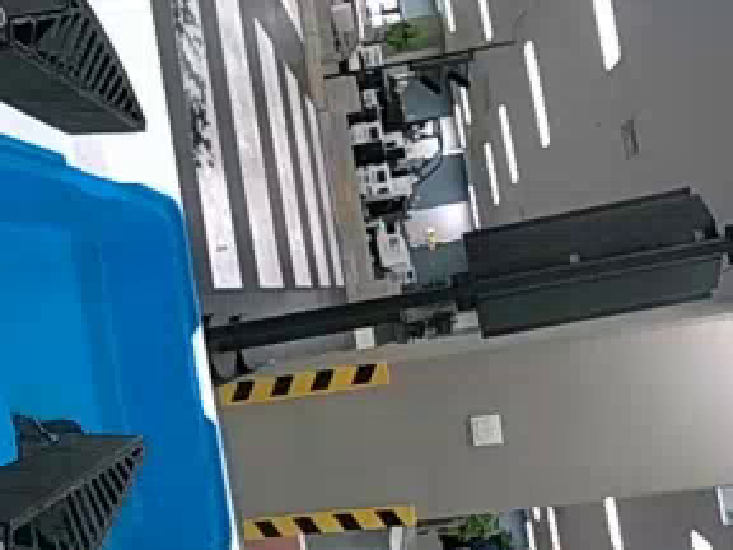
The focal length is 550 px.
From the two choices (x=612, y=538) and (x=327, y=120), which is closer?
(x=612, y=538)

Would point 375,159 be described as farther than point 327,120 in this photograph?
Yes

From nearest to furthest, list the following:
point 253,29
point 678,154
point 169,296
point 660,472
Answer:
point 169,296, point 660,472, point 678,154, point 253,29

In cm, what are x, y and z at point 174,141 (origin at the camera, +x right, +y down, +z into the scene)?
(-88.9, -61.7, 251.3)

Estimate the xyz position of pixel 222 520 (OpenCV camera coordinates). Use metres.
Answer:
(-0.127, 0.217, 0.479)

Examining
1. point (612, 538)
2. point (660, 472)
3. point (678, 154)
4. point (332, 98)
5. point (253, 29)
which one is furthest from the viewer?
point (332, 98)

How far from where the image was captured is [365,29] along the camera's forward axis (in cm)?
859.3

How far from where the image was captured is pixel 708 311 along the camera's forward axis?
241.4 cm

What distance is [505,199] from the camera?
27.653 ft

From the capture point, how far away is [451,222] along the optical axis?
9060 millimetres

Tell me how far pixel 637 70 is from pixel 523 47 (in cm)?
310.7

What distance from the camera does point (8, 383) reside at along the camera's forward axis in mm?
357

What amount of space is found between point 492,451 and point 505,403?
0.216 meters

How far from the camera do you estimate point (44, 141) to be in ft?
1.444

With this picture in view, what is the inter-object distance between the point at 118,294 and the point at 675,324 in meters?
2.382

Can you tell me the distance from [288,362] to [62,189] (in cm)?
252.4

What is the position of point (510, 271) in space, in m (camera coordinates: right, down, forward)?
(0.431, -0.011, 1.686)

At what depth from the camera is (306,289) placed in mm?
4731

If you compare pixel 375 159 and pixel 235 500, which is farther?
pixel 375 159

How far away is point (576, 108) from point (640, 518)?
12.633 feet

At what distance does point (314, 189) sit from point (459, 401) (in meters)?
3.785

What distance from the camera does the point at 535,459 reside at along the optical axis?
7.744 feet

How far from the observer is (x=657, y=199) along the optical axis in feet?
5.656
